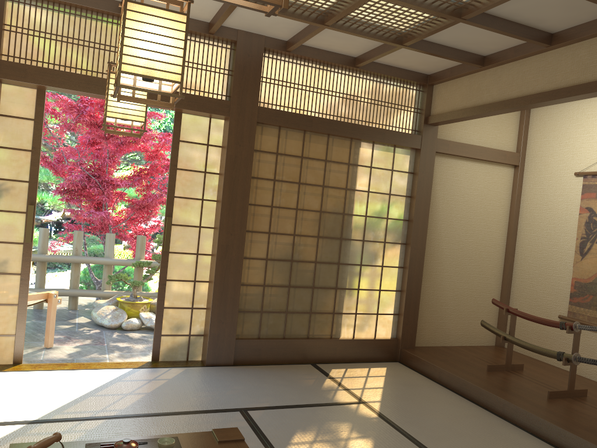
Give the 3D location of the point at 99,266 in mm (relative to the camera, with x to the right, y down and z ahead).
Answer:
(-3944, 849, 10242)

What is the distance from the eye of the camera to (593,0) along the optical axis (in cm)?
313

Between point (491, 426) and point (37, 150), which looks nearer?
point (491, 426)

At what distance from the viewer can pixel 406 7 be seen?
143 inches

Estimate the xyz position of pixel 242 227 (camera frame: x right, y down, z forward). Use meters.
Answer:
(-0.51, 0.03, 4.67)

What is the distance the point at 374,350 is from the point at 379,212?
142cm

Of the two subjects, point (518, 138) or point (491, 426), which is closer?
point (491, 426)

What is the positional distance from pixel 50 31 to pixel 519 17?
3.55 metres

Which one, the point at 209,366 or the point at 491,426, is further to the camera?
the point at 209,366

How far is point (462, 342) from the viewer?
229 inches

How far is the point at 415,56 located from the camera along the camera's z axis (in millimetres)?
4814

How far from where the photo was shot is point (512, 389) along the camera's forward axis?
4388 millimetres

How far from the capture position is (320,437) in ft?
11.1

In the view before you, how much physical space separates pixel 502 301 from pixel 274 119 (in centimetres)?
339

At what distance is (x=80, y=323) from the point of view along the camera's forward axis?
6069 mm

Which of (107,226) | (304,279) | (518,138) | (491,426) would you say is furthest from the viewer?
(107,226)

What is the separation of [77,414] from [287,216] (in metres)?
2.44

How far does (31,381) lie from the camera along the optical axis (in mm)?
3839

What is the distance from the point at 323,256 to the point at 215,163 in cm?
139

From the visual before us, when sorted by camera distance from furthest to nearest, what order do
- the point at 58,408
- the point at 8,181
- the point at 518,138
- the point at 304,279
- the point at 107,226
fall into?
the point at 107,226 > the point at 518,138 > the point at 304,279 > the point at 8,181 > the point at 58,408

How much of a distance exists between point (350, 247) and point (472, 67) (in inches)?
80.4

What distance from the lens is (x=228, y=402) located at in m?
3.80

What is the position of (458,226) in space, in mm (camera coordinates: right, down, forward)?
(1763, 29, 5694)
